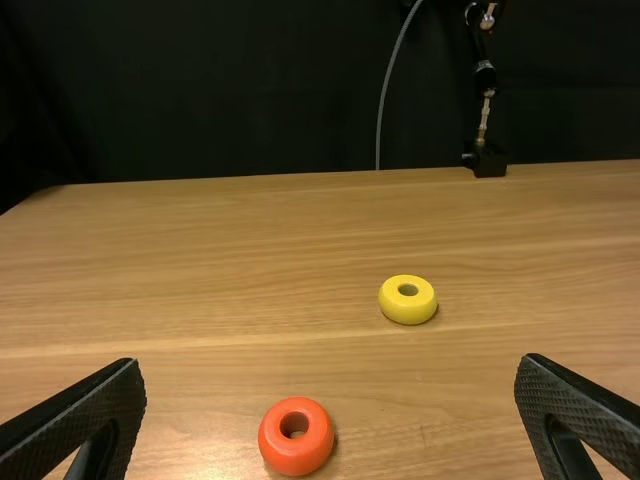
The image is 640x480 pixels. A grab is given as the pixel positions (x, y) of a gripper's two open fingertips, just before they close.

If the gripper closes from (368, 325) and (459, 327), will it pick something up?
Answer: No

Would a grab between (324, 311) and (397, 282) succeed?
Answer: No

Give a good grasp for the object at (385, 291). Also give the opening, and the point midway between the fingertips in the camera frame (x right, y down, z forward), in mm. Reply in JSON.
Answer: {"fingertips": [[365, 300], [448, 311]], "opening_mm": 69, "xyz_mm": [70, 57, 328]}

